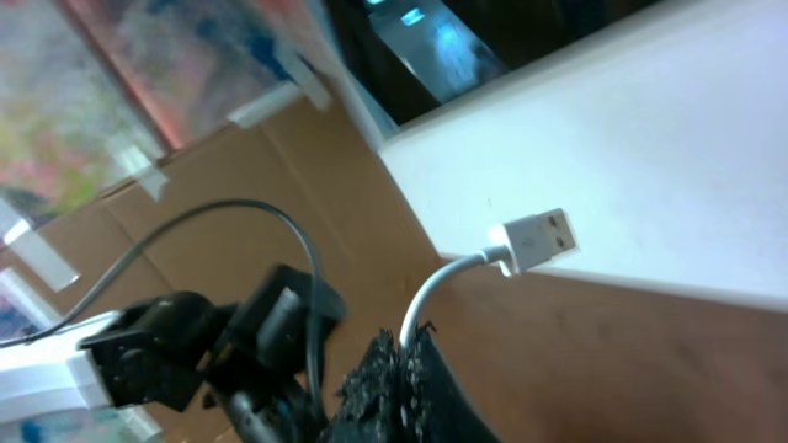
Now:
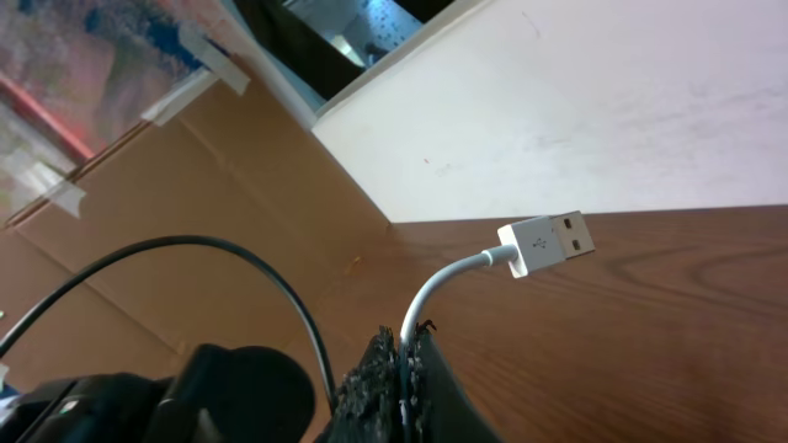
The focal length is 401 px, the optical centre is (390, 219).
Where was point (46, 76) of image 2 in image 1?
[155, 71]
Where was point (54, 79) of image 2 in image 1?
[162, 74]
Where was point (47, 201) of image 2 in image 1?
[134, 181]
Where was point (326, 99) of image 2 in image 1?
[398, 124]
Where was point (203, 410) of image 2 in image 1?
moved
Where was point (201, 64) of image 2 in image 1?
[288, 77]
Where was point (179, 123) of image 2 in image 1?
[260, 129]
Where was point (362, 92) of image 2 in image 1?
[434, 124]
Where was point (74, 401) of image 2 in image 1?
moved
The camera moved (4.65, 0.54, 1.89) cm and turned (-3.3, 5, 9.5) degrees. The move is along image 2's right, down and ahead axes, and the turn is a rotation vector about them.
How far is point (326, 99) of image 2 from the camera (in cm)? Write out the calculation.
In image 1: (398, 124)
Lens distortion: small
Corrected for the turn = (398, 124) rotated by (3.3, -5, -9.5) degrees = (345, 102)
Disparity in x = 345 - 326 = 19 px
Pixels from centre = 345 - 390 = -45 px
Depth = (focal length * move right - pixels from centre * move ahead) / disparity = (401 * 4.65 - (-45) * 1.89) / 19 = (1864.65 - (-85.05)) / 19 = 1949.7 / 19 = 102.6 cm
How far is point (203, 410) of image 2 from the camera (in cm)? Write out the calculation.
In image 1: it moved, so can't triangulate
Depth: about 19.0 cm
